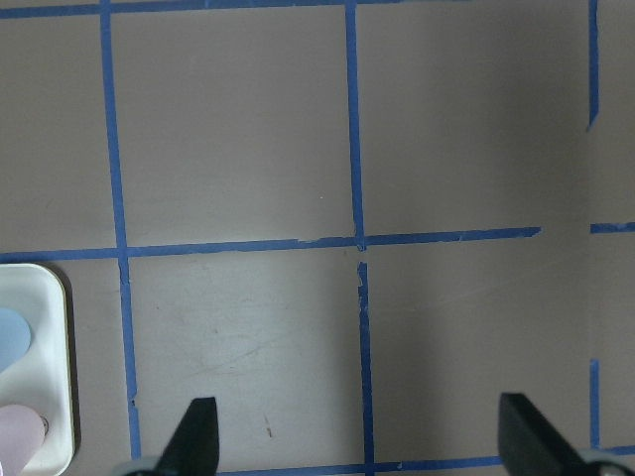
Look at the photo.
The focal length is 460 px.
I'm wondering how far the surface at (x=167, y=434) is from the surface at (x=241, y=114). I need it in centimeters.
33.8 centimeters
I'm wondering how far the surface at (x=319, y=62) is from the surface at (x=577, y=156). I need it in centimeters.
27.8 centimeters
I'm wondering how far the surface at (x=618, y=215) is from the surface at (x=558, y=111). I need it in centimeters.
12.5 centimeters
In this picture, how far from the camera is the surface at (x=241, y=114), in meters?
0.457 meters
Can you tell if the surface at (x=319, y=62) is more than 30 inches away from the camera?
no
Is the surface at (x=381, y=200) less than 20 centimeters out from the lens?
no
